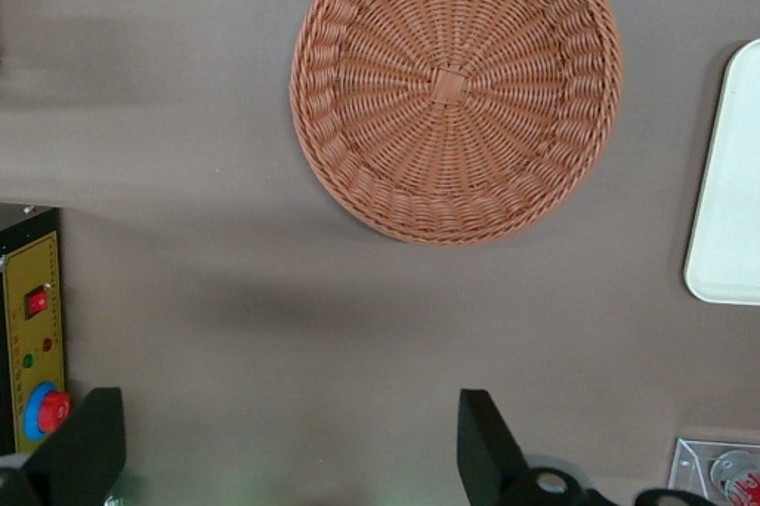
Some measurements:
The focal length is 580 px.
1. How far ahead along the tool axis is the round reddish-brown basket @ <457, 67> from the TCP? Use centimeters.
41.0 centimeters
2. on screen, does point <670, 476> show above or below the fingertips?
Below
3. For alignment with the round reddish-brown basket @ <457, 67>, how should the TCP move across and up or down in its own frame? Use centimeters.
Right: 12.8 centimeters and up: 12.7 centimeters
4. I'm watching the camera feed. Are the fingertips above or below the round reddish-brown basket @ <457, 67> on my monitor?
Below
